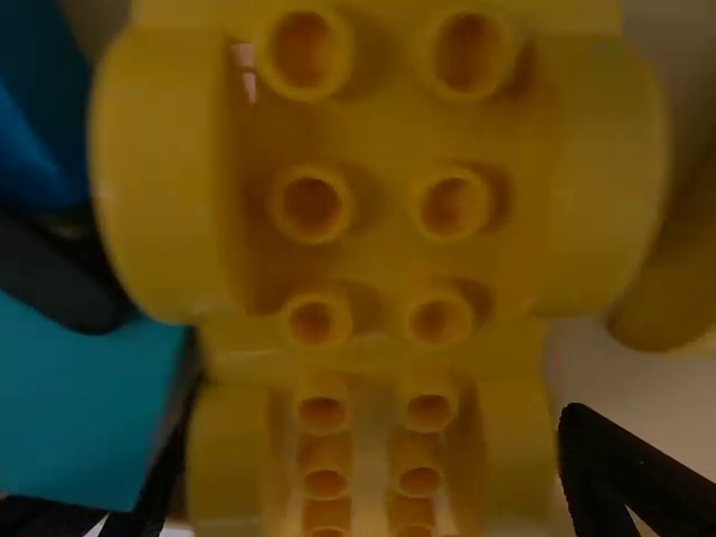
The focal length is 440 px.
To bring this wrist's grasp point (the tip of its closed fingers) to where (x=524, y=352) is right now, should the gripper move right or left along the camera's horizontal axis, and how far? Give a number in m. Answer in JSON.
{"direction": "right", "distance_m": 0.025}

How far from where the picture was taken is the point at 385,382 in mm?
72

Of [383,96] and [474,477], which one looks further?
[474,477]

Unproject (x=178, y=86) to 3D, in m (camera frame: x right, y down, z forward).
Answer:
(-0.020, -0.020, 0.046)

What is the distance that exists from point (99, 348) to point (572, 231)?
0.212 feet

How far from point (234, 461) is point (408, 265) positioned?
41 millimetres

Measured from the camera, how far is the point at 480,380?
7.3cm

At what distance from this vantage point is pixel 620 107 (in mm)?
48

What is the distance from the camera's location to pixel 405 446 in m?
0.078

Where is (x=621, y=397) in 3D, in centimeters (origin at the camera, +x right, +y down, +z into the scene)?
(5.9, 2.9, 10.1)

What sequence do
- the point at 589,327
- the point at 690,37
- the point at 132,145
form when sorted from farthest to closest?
the point at 589,327 > the point at 690,37 > the point at 132,145

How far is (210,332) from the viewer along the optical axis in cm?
6.6

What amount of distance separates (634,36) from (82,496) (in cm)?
10.8

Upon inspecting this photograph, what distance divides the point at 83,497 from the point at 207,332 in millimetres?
30

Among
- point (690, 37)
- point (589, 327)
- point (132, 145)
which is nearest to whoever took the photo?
point (132, 145)

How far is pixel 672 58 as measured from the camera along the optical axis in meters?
0.068

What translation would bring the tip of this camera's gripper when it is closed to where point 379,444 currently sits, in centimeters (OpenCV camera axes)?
(0.2, -0.3, -1.5)

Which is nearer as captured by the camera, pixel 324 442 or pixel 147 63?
pixel 147 63

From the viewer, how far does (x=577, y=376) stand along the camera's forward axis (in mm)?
97

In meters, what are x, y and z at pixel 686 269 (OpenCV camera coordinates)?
(0.056, -0.001, 0.076)

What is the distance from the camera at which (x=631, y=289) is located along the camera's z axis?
88 millimetres

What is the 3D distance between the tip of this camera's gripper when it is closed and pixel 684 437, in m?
0.081

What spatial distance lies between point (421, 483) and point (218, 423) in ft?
0.125

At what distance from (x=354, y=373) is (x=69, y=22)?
65mm

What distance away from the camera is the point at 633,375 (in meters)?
0.098

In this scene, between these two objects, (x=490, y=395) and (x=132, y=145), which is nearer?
(x=132, y=145)
